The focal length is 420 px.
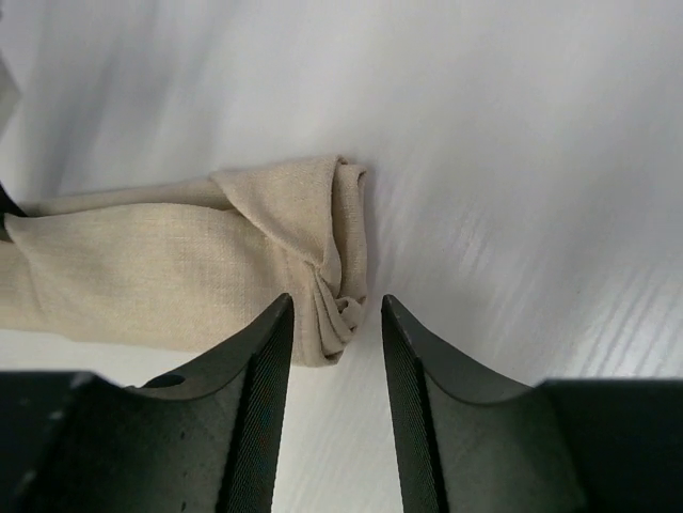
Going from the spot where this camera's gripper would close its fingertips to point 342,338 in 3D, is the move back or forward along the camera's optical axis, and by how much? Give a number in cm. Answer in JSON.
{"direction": "forward", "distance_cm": 2.5}

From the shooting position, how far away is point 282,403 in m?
0.119

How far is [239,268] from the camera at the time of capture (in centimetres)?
18.3

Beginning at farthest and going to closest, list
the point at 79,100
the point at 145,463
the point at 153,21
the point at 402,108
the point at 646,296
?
the point at 79,100 → the point at 153,21 → the point at 402,108 → the point at 646,296 → the point at 145,463

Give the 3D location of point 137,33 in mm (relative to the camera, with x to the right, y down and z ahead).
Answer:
(-113, -122, 227)

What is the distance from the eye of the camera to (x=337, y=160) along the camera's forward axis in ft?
0.574

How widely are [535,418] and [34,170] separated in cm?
31.8

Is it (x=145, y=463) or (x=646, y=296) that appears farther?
(x=646, y=296)

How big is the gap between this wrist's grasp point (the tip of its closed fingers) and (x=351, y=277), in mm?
29

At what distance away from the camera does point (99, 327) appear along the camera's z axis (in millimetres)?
212

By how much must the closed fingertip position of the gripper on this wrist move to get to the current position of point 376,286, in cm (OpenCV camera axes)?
(1.7, -0.5, 2.7)

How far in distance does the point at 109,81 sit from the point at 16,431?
25.8 cm

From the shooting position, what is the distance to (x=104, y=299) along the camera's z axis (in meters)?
0.203

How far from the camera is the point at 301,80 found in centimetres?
18.8

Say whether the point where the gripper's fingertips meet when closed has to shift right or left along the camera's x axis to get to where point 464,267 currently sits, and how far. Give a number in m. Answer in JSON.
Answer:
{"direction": "right", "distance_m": 0.050}

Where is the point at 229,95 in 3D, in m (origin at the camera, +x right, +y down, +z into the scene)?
(-0.055, -0.078, 0.204)

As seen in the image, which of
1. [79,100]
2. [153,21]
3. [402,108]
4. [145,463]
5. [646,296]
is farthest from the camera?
[79,100]

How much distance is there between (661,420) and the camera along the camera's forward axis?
31mm

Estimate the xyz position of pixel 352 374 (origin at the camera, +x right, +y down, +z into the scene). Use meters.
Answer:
(0.004, 0.051, 0.181)

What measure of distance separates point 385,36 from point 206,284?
13.0 cm

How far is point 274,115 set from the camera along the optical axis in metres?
0.194

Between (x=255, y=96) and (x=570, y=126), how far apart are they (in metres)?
0.136

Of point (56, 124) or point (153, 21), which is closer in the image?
point (153, 21)

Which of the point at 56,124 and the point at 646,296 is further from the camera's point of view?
the point at 56,124

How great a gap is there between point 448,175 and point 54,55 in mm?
253

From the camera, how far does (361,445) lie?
0.179 meters

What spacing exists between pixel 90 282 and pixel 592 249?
0.728 feet
